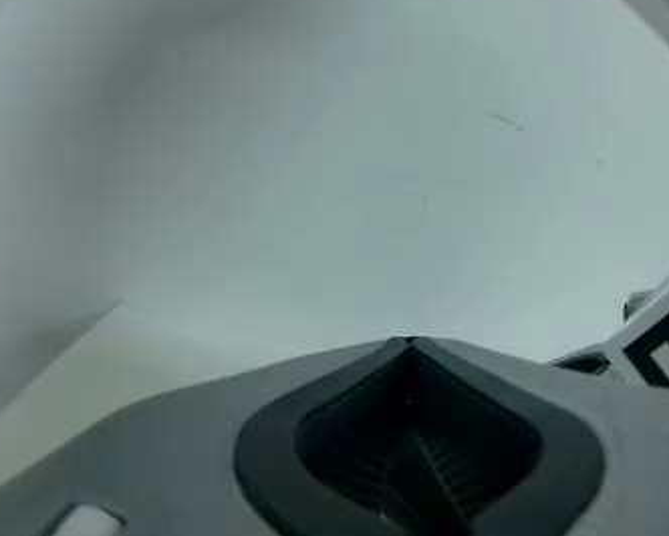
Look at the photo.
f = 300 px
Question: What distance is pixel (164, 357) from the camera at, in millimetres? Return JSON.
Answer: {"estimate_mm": 335}

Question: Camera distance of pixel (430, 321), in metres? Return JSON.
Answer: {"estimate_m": 0.336}

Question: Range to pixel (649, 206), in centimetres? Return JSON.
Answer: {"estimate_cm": 32.4}

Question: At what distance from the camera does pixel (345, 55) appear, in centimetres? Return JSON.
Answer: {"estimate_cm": 24.2}

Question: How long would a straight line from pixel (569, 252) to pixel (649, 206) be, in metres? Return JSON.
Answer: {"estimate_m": 0.214}

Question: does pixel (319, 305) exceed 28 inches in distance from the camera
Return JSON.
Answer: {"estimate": false}

